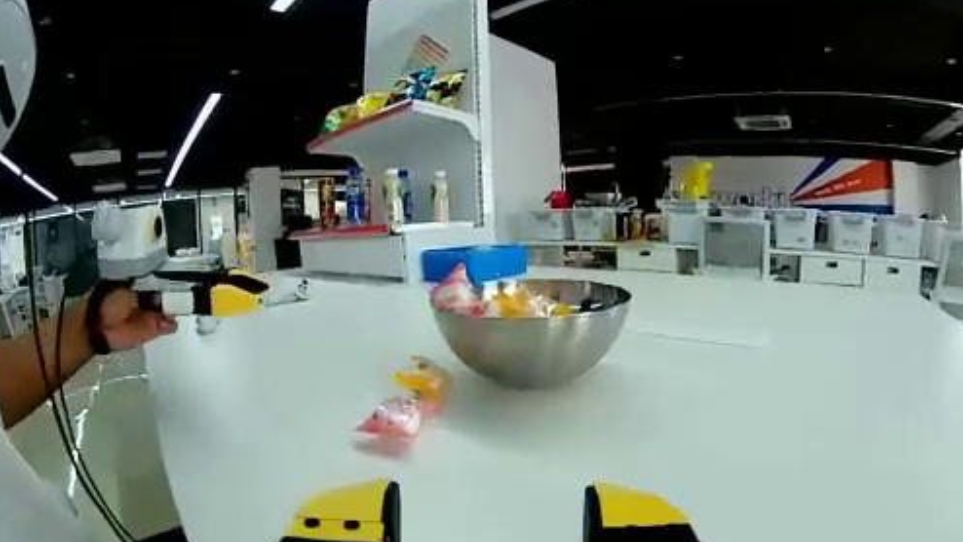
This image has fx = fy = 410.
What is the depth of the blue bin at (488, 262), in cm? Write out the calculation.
Real span ~ 30.7 cm
Edges: (424, 267), (527, 260)
Apparent span = sqrt((527 - 424)**2 + (267 - 260)**2) = 103 px
Distance from the camera = focal length * real span / apparent span = 410 * 30.7 / 103 = 122.2 cm
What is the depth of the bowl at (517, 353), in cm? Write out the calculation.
Real span ~ 15.6 cm
Edges: (443, 333), (618, 333)
Apparent span = 618 - 443 = 175 px
Distance from the camera = focal length * real span / apparent span = 410 * 15.6 / 175 = 36.5 cm
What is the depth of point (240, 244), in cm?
141.1
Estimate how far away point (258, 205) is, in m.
6.60
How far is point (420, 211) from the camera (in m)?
1.48
